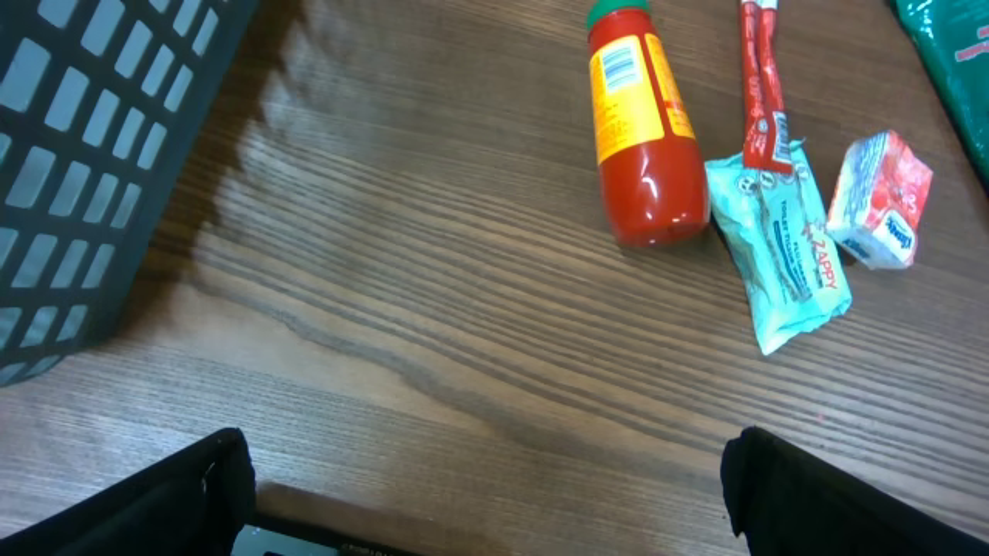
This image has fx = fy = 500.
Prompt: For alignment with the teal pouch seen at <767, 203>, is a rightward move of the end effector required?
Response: Yes.

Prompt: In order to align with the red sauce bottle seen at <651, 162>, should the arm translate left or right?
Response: Right.

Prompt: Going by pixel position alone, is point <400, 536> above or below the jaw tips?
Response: Below.

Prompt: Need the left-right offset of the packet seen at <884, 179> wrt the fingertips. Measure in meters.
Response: Right: 0.241 meters.

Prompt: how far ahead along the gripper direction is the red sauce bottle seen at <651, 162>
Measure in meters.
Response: 0.213 meters.

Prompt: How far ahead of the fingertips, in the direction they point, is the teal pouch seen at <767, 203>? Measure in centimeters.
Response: 23.1 centimeters.

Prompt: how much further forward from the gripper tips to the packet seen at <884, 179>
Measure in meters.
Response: 0.232 meters.

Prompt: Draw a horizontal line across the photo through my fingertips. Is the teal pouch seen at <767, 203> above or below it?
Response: Above.

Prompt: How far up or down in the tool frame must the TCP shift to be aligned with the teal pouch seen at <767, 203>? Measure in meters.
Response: Down: 0.022 meters.

